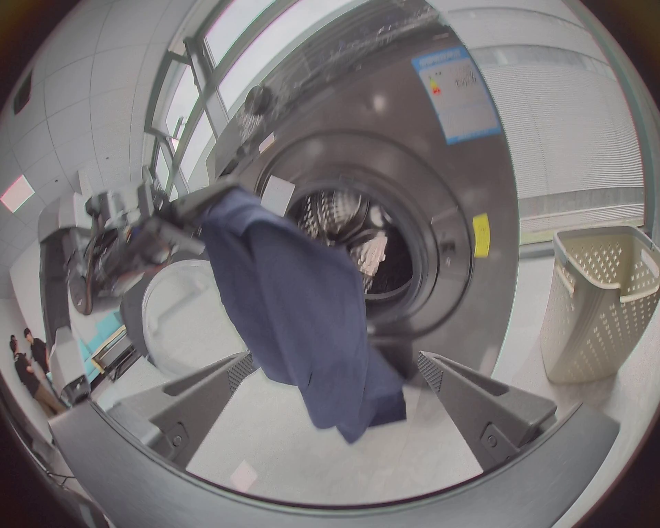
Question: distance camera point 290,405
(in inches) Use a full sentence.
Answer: Seen from the camera, point 290,405 lies at a depth of 21 inches.

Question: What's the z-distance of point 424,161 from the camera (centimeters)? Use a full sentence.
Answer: Looking through the camera, point 424,161 is about 18 centimeters away.

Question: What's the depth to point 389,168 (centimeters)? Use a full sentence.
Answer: The range from the camera to point 389,168 is 21 centimeters.

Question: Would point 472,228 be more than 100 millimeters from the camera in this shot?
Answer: Yes.

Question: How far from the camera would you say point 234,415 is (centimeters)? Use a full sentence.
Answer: The distance between the lens and point 234,415 is 54 centimeters.

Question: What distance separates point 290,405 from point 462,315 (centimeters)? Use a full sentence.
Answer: Measured in 3D, the distance from point 290,405 to point 462,315 is 64 centimeters.

